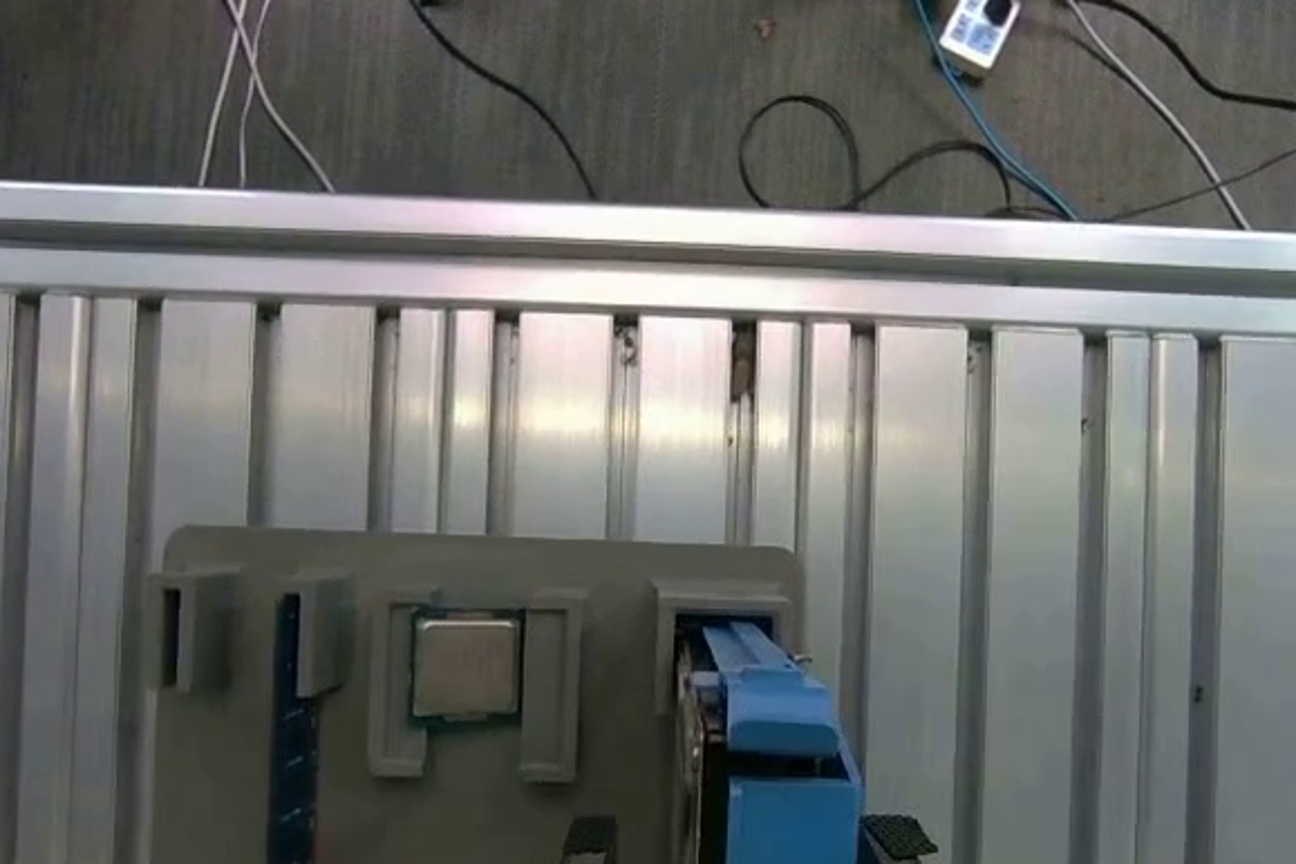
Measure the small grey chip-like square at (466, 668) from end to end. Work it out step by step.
Actual span ≈ 3.2 cm
Edges: (412, 668), (518, 668)
Span in the image = 518 - 412 = 106 px
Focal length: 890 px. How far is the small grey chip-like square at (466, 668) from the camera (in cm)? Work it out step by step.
Depth = focal length * actual span / span in the image = 890 * 3.2 / 106 = 26.9 cm
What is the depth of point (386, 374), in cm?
30.2
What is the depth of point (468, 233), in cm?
29.8
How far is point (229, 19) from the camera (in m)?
1.153
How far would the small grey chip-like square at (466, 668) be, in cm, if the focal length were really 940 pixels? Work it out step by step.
Depth = focal length * actual span / span in the image = 940 * 3.2 / 106 = 28.4 cm
